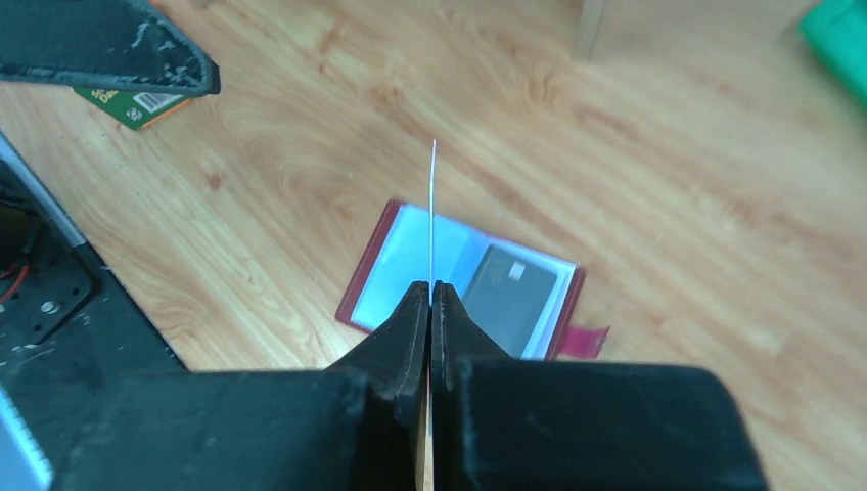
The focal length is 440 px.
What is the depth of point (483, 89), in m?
0.37
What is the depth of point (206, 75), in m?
0.13
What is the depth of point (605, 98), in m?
0.35
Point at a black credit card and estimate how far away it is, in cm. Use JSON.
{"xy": [510, 291], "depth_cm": 30.9}
